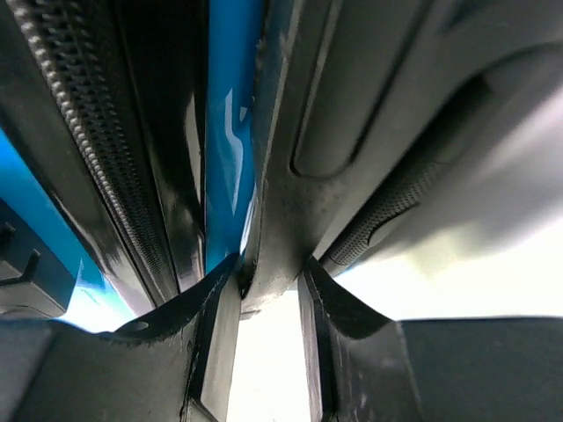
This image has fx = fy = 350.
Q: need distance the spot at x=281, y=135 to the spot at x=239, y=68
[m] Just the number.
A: 0.018
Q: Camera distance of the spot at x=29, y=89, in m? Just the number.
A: 0.068
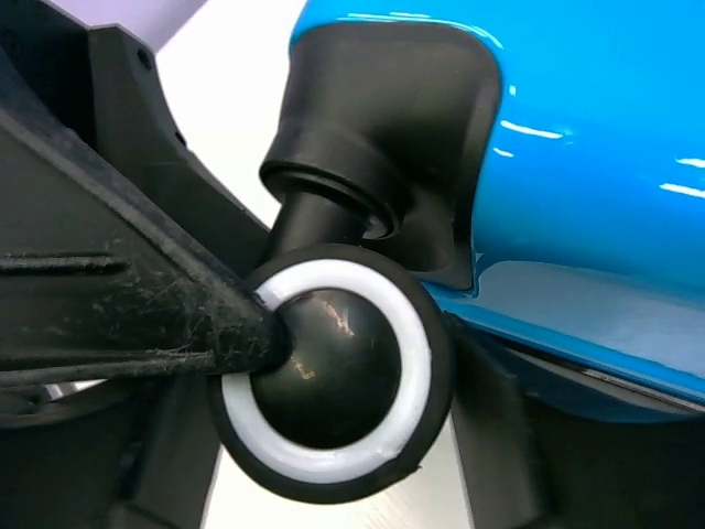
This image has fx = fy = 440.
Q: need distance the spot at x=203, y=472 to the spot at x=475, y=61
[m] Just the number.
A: 0.125
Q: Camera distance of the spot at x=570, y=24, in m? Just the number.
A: 0.097
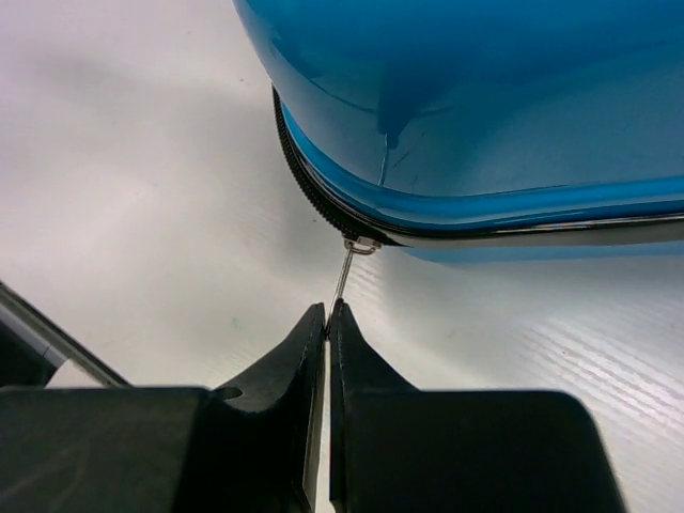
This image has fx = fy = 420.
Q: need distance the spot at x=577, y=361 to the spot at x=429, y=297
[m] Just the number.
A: 0.087
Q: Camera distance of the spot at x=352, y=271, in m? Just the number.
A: 0.273
